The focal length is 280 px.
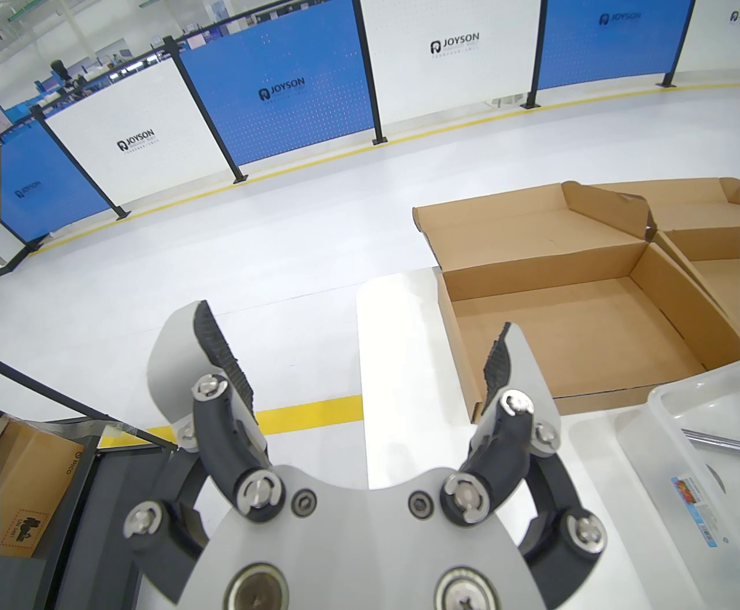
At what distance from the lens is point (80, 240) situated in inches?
108.76

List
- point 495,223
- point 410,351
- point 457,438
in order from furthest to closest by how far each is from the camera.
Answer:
point 495,223 → point 410,351 → point 457,438

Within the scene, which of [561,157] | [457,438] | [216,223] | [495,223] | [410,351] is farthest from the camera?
[216,223]

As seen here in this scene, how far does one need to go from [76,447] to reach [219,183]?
290.4 cm

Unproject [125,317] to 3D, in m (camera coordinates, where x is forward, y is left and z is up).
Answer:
(1.708, 1.504, -0.036)

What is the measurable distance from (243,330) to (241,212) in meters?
1.378

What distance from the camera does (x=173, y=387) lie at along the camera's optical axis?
0.265 feet

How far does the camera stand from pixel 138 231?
2.560 m

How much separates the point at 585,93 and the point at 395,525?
373.8cm

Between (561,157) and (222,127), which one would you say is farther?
(222,127)

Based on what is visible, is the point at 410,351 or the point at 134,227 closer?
the point at 410,351

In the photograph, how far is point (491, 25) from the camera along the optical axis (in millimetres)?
2010

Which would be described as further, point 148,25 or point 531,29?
point 148,25

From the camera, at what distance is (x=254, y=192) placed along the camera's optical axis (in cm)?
260.6

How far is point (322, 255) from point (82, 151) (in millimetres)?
2729

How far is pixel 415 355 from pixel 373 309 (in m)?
0.117

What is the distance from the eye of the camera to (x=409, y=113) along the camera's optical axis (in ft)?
8.193

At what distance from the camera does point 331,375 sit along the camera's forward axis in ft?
3.924

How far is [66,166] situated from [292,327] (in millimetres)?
3066

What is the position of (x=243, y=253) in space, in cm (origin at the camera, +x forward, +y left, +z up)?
(193.0, 81.8, 41.1)

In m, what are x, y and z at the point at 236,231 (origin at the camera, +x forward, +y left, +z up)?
(2.171, 0.982, 0.638)

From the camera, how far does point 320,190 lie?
2345 millimetres

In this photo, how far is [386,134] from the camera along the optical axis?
2680 mm
